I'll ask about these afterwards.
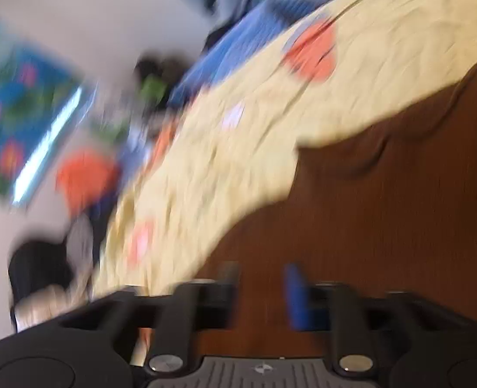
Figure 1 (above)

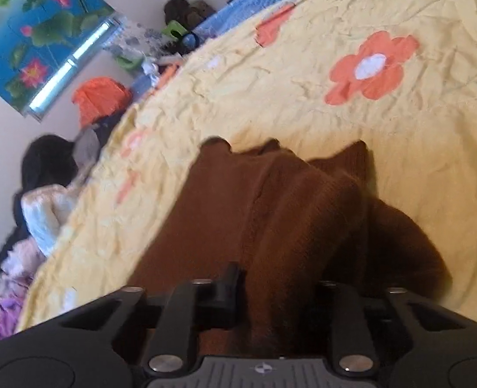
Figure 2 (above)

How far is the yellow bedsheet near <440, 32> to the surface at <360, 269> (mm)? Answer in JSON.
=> {"value_mm": 210}
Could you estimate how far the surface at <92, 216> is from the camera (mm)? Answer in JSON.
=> {"value_mm": 605}
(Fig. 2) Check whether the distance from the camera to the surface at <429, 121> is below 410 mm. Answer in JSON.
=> {"value": true}
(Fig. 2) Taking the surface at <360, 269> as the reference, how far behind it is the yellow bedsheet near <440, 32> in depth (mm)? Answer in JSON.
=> {"value_mm": 78}
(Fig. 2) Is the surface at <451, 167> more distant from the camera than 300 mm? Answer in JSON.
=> {"value": false}
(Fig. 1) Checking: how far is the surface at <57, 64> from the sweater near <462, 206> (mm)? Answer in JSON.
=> {"value_mm": 2861}
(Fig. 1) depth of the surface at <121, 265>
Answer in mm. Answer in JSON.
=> {"value_mm": 531}
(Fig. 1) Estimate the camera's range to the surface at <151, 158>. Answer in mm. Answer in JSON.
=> {"value_mm": 706}
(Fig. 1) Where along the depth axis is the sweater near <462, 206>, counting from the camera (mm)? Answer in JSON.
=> {"value_mm": 129}
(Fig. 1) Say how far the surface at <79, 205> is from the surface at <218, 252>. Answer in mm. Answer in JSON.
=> {"value_mm": 1262}
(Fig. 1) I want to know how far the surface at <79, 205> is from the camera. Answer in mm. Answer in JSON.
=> {"value_mm": 1337}
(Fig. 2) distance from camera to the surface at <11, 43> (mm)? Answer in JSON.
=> {"value_mm": 1820}
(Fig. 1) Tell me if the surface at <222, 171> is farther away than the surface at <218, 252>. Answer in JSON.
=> {"value": true}
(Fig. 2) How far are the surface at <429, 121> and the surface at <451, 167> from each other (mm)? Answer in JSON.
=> {"value_mm": 40}
